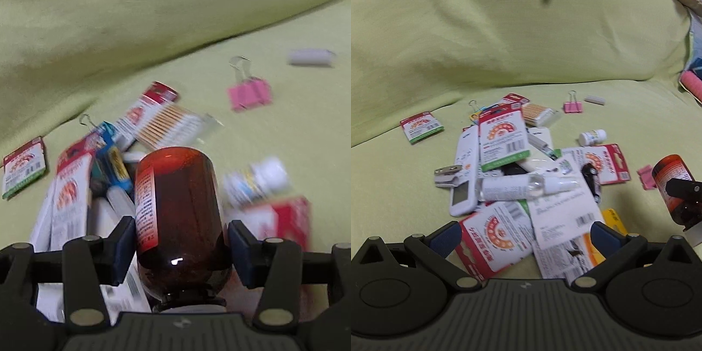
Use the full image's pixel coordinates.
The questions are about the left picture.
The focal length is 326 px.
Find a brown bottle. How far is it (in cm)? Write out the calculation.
Position in the image: (178, 212)
Edges: (136, 231), (220, 216)
Apparent size = √((220 - 136)² + (231 - 216)²) = 85 px
Actual size ≈ 3.4 cm
Distance from the camera = focal length · actual size / apparent size = 326 · 3.4 / 85 = 13.0 cm
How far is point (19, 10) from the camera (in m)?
0.31
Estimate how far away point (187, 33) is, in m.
0.36
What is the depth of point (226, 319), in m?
0.06
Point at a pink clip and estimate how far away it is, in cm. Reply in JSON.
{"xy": [249, 93], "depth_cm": 31.4}
